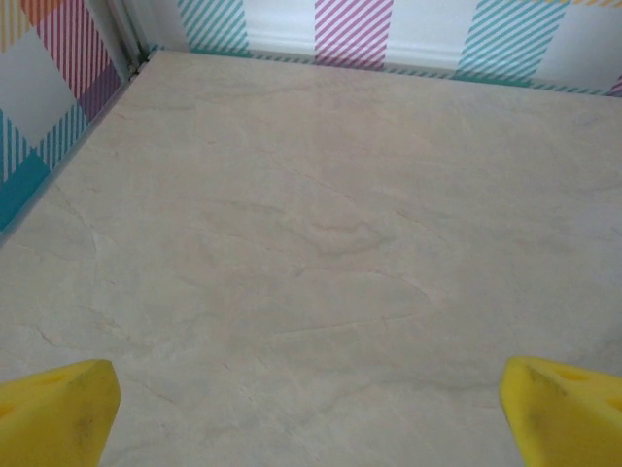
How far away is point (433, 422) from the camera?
23.9 centimetres

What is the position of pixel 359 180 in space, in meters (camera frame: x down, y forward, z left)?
(-0.051, 0.357, -0.050)

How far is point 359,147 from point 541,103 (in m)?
0.216

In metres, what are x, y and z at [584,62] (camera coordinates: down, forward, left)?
(-0.191, 0.419, -0.310)

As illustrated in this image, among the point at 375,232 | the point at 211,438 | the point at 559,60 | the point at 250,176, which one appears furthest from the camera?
the point at 559,60

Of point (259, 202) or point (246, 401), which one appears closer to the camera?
point (246, 401)

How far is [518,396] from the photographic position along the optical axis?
0.087 metres

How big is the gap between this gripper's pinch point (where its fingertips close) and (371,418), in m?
0.175

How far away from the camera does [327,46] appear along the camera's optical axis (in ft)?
1.533

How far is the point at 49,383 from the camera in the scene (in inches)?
3.04

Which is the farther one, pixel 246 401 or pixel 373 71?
pixel 373 71

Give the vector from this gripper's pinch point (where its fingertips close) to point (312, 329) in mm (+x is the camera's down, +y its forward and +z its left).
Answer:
(33, 184, -4)

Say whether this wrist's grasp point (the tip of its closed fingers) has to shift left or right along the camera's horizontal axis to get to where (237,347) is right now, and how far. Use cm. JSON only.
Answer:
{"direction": "left", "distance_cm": 4.9}

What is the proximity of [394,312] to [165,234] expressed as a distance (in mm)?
199

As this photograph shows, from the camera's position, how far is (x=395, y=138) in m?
0.388

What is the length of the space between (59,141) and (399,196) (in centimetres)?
39.1

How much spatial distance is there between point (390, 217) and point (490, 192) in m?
0.098

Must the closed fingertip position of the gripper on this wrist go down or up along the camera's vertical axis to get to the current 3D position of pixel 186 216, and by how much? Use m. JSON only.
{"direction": "up", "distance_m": 0.051}

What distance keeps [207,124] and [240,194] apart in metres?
0.110

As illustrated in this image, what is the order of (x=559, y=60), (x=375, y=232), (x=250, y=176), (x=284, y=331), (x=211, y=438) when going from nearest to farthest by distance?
1. (x=211, y=438)
2. (x=284, y=331)
3. (x=375, y=232)
4. (x=250, y=176)
5. (x=559, y=60)

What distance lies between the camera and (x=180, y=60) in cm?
47.9

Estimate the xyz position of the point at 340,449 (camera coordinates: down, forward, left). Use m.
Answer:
(0.131, 0.233, -0.022)

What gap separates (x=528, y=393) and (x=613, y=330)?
0.838 feet

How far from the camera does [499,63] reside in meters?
0.439

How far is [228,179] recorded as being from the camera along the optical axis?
0.362 meters

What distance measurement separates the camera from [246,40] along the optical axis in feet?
1.586

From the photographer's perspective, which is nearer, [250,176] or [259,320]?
[259,320]
